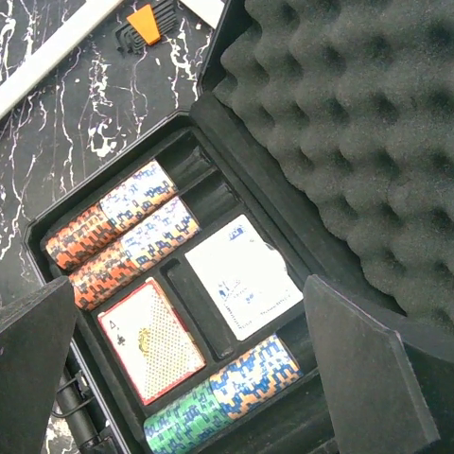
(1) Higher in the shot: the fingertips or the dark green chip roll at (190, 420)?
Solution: the fingertips
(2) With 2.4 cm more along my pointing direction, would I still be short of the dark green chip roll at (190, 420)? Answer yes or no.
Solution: no
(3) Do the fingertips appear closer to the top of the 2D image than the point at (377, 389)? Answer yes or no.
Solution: yes
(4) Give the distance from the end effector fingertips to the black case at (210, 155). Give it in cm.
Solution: 24.2 cm
